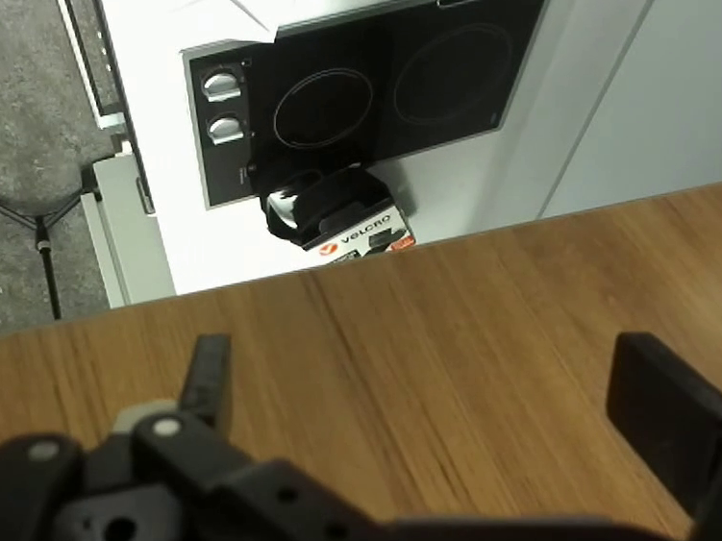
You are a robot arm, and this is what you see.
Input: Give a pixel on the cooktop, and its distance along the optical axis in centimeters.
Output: (371, 96), 96.1 centimeters
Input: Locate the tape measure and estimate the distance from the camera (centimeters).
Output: I don't see any tape measure in this image.
